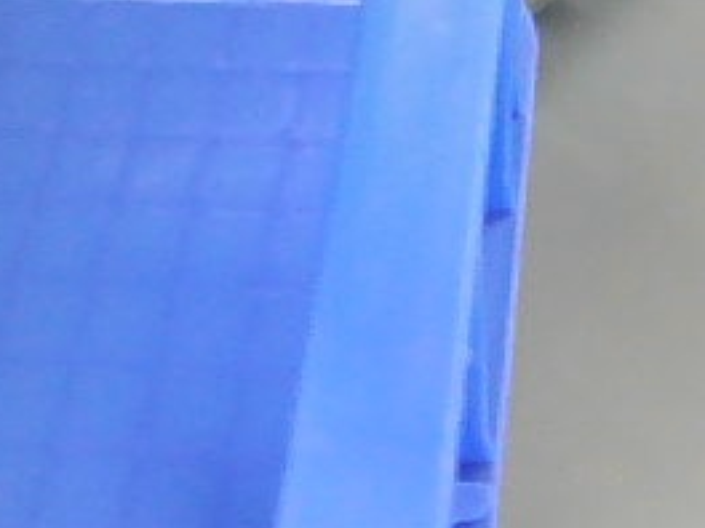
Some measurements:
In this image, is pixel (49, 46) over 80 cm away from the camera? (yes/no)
no

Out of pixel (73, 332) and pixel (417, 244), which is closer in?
Pixel (417, 244) is closest.

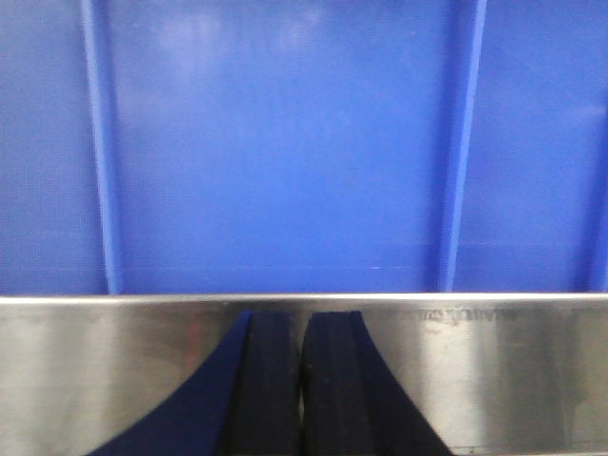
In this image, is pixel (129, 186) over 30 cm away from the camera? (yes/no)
no

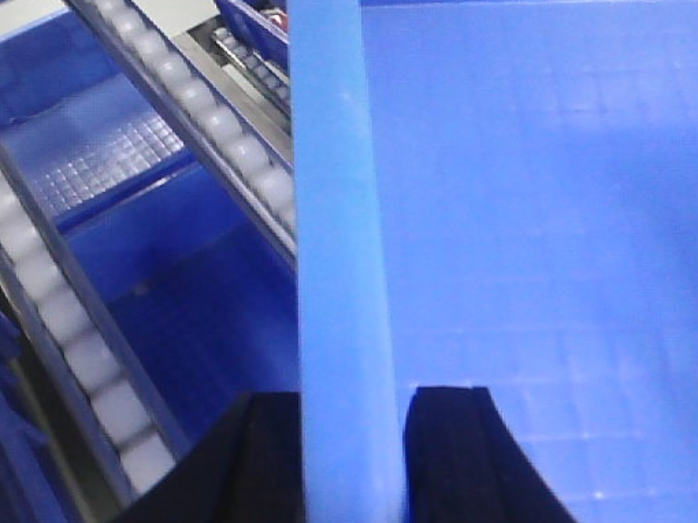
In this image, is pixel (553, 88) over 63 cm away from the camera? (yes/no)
no

